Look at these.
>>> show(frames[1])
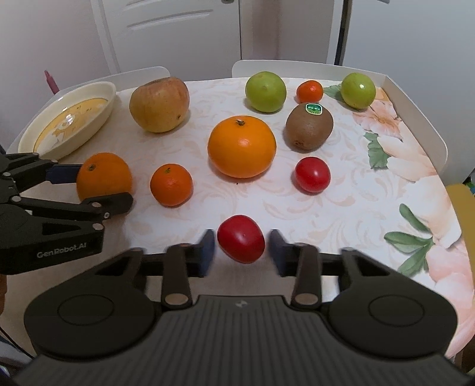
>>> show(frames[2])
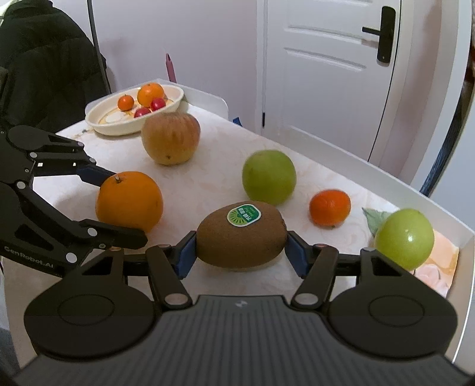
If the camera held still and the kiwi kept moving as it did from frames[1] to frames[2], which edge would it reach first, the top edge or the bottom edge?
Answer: the bottom edge
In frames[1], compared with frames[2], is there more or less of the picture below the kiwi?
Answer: more
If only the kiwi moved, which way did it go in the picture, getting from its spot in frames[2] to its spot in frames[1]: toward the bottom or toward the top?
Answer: toward the top
